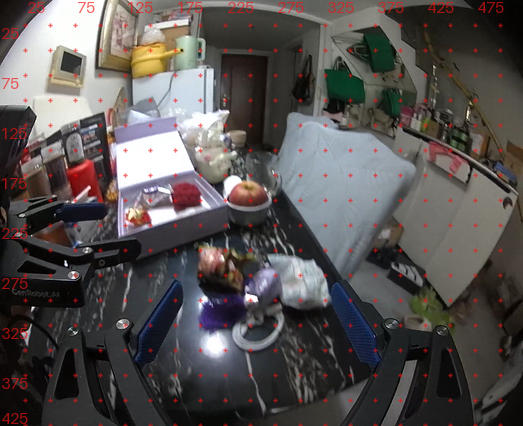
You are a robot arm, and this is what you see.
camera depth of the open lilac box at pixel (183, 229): 0.360 m
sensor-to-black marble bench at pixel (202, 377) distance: 0.181 m
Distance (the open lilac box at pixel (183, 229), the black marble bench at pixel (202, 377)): 0.258 m
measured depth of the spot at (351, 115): 1.754 m
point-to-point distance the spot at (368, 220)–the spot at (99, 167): 0.753 m
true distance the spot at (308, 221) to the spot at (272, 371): 0.459 m
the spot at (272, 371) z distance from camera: 0.194 m
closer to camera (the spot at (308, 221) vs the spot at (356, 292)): The spot at (308, 221)
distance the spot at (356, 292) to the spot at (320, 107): 1.727 m
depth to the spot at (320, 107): 1.732 m
